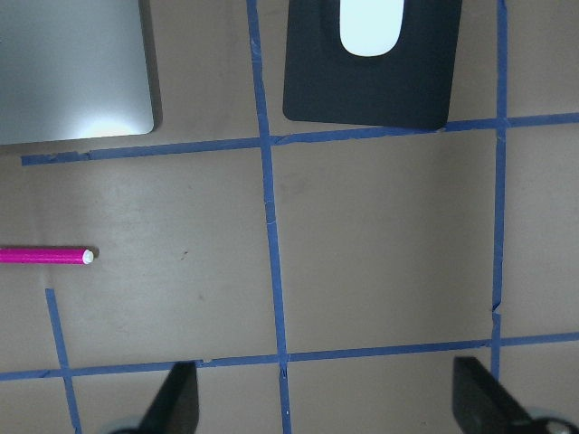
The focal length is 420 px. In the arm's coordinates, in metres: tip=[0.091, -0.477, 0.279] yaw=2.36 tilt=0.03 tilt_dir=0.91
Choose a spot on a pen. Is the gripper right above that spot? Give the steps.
Pen: at (46, 256)
Where the gripper would land: (304, 238)
Gap right in the picture ≈ -0.267 m
Gap up in the picture ≈ -0.010 m
Picture right, in the arm's axes = (cos(yaw), sin(yaw)) = (cos(2.36), sin(2.36)) = (-0.710, 0.704)
Picture up, in the arm's axes = (-sin(yaw), cos(yaw)) = (-0.704, -0.710)
Move = gap right * picture right + gap up * picture up = -0.267 * (-0.710, 0.704) + (-0.010) * (-0.704, -0.710) = (0.197, -0.181) m
Goal = tip + move = (0.091, -0.477) + (0.197, -0.181) = (0.288, -0.658) m
Distance to move = sqrt(0.197^2 + (-0.181)^2) = 0.268 m
Lined up (within 0.02 m)? 0.268 >= 0.02, so no
